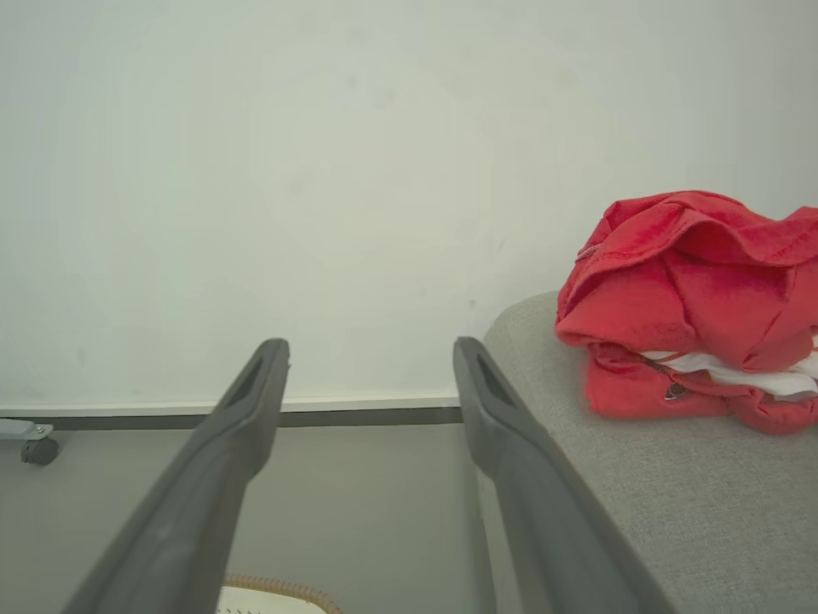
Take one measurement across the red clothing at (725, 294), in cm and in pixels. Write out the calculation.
Actual span ~ 15.0 cm
Edges: (714, 414), (735, 201)
Span in pixels = sqrt((735 - 714)**2 + (414 - 201)**2) = 214 px
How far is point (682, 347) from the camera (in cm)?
26.1
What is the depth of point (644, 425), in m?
0.293
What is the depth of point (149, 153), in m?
0.606
